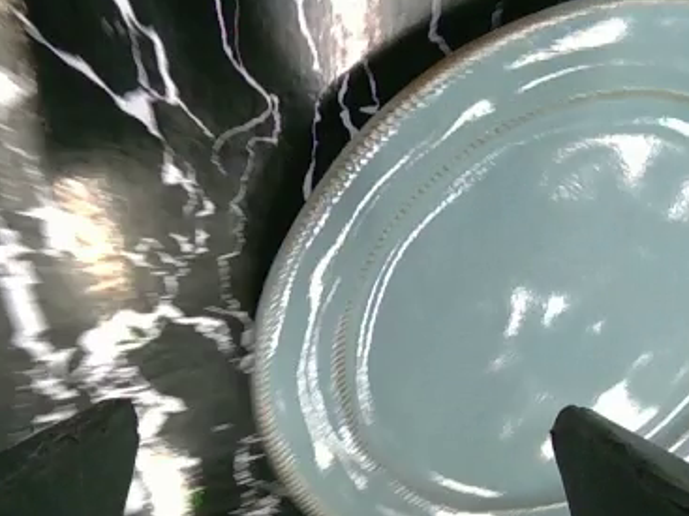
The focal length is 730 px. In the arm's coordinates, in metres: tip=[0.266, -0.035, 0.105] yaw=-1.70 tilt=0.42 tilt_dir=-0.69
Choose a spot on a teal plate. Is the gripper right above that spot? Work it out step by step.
Teal plate: at (609, 211)
Going straight down, the gripper lands at: (293, 273)
Offset right in the image ≈ 0.111 m
Offset up in the image ≈ 0.002 m
Image right, in the arm's axes = (cos(yaw), sin(yaw)) = (cos(-1.70), sin(-1.70)) = (-0.129, -0.992)
Image up, in the arm's axes = (-sin(yaw), cos(yaw)) = (0.992, -0.129)
Move = offset right · image right + offset up · image up = 0.111 · (-0.129, -0.992) + 0.002 · (0.992, -0.129) = (-0.012, -0.110) m
Goal = tip + move = (0.266, -0.035) + (-0.012, -0.110) = (0.254, -0.145) m
Distance to move = √((-0.012)² + (-0.110)²) = 0.111 m
Lined up (within 0.02 m)? 0.111 ≥ 0.02, so no
